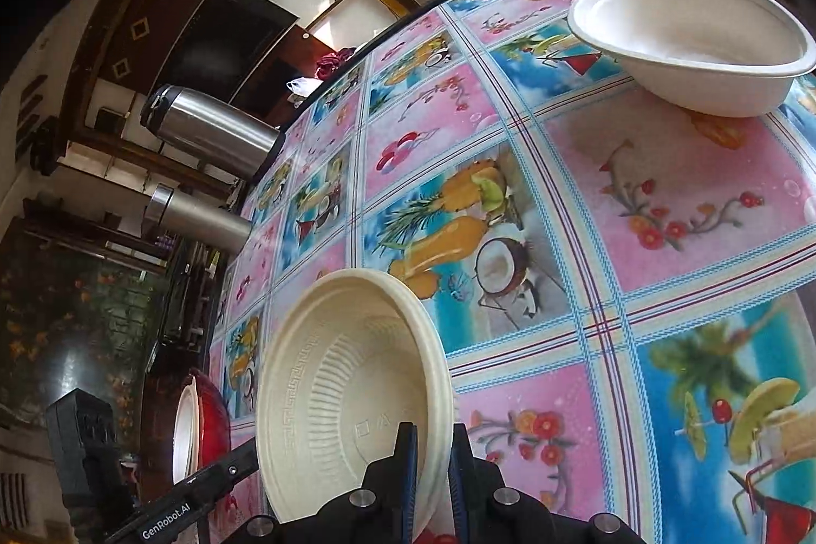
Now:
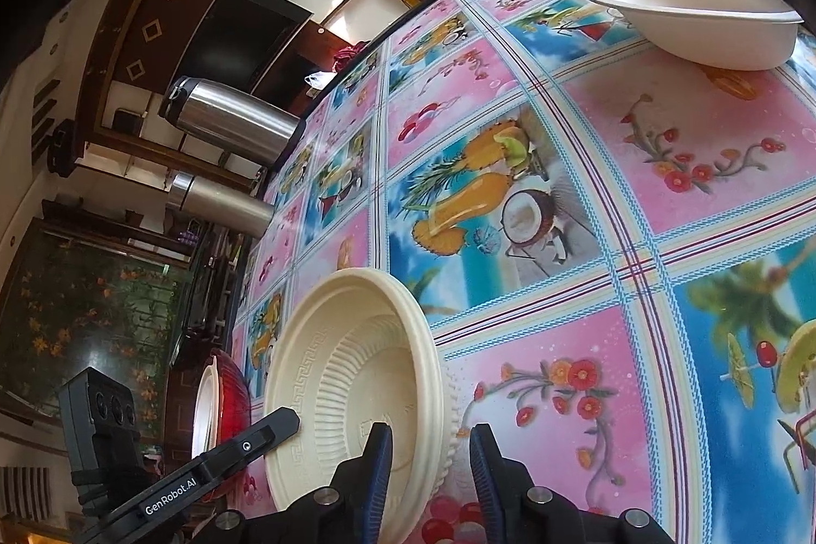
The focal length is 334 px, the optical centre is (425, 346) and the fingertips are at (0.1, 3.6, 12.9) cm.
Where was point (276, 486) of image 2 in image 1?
[275, 499]
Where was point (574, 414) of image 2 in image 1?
[538, 460]
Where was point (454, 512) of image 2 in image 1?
[428, 542]
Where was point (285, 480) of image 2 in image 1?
[284, 493]
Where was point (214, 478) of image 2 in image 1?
[206, 504]
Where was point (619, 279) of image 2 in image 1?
[586, 336]
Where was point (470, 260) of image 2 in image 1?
[444, 306]
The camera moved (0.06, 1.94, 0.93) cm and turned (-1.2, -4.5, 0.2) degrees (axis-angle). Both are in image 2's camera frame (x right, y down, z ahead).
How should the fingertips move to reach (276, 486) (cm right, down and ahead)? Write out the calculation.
Match in image 1: (275, 499)
Lens distortion: too large to triangulate
Depth by eye ≈ 17.0 cm
Right of the camera ≈ -8.8 cm
Down from the camera ≈ 8.2 cm
Offset = (right, down, depth) - fingertips = (-8.8, 8.2, 17.0) - (0.1, 3.6, 12.9) = (-8.9, 4.6, 4.1) cm
Between the fingers? no
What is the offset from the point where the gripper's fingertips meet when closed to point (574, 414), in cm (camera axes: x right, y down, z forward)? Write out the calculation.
Match in image 1: (538, 460)
Lens distortion: too large to triangulate
Depth by eye ≈ 11.7 cm
Right of the camera ≈ 5.7 cm
Down from the camera ≈ 2.6 cm
Offset = (right, down, depth) - fingertips = (5.7, 2.6, 11.7) - (0.1, 3.6, 12.9) = (5.6, -1.0, -1.2) cm
Between the fingers? no
